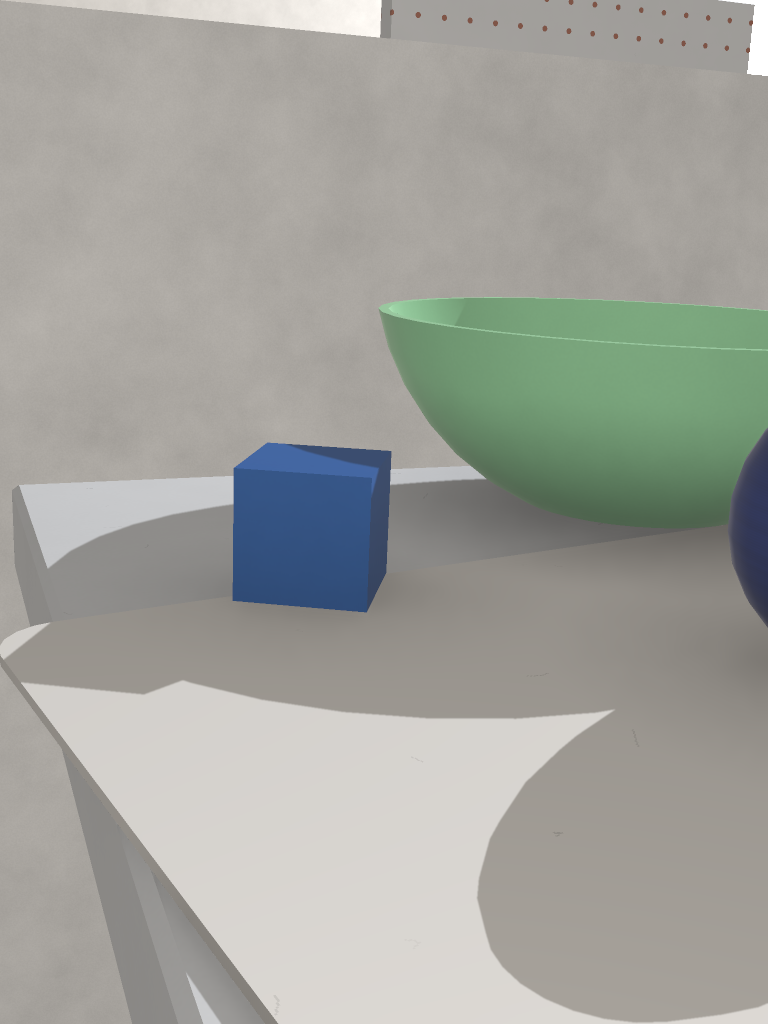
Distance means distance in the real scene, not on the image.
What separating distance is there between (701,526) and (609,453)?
0.165 ft

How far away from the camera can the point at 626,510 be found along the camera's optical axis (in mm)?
311

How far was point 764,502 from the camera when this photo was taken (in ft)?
0.679

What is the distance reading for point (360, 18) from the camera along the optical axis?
3.274 metres

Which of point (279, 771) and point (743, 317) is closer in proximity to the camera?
point (279, 771)

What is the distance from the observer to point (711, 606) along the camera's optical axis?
259mm

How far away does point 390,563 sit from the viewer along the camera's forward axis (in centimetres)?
28.8

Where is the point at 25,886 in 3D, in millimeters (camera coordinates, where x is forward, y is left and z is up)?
(632, 194, -202)

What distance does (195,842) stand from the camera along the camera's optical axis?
15.4cm

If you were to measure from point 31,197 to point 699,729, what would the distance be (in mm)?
454

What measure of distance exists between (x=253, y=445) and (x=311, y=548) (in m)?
0.379

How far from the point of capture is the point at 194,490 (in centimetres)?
35.3

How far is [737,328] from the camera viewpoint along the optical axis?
0.404 m

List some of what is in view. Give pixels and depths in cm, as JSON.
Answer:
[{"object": "cube", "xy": [311, 526], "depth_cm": 24.3}]

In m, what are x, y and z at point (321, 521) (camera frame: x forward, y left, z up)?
(0.242, 0.013, -0.002)

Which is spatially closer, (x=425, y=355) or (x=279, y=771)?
(x=279, y=771)

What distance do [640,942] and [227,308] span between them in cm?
49.5

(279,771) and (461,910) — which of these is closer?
(461,910)
